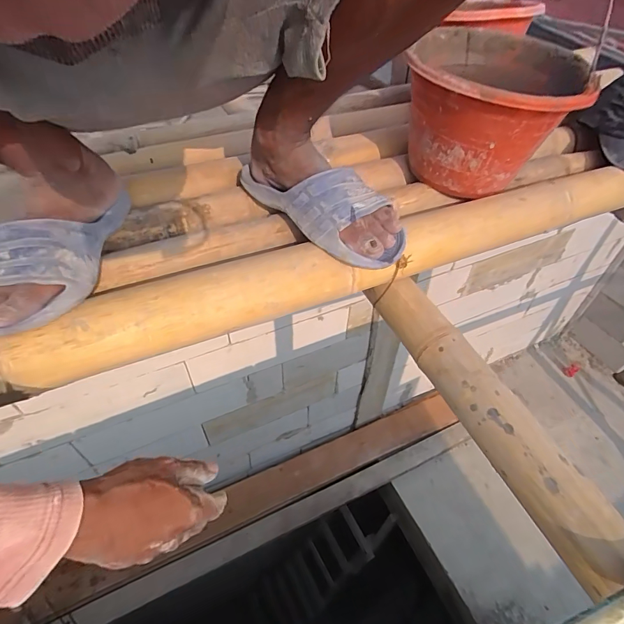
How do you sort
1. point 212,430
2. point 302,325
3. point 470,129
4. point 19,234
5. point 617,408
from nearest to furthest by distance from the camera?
1. point 19,234
2. point 470,129
3. point 302,325
4. point 212,430
5. point 617,408

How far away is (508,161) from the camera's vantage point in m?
0.522

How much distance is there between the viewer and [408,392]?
83.72 inches

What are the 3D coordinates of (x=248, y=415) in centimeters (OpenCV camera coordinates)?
(-25.2, 41.2, 158.0)

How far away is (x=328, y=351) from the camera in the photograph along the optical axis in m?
1.538

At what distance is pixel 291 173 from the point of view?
18.79 inches

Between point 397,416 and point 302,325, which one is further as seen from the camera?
point 397,416

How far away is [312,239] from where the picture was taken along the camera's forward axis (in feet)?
1.522

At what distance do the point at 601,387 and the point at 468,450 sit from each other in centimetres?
88.4

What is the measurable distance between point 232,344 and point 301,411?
623mm

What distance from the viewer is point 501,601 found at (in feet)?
5.100

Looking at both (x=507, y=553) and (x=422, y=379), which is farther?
(x=422, y=379)

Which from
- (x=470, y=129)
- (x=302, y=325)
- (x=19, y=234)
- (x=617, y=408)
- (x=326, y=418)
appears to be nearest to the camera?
(x=19, y=234)

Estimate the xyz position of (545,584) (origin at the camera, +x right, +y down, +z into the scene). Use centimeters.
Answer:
(91.9, 107.2, 156.6)

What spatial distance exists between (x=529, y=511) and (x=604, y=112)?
663mm

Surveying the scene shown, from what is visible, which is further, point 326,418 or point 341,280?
point 326,418

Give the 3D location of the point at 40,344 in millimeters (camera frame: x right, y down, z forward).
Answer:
(-252, 30, 369)

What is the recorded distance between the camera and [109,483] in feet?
0.973

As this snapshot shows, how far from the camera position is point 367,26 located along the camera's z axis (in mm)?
274

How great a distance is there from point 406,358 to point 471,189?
4.068ft

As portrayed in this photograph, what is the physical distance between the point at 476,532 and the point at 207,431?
123.4cm

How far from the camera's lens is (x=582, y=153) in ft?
2.266

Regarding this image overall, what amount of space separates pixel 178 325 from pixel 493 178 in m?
0.456
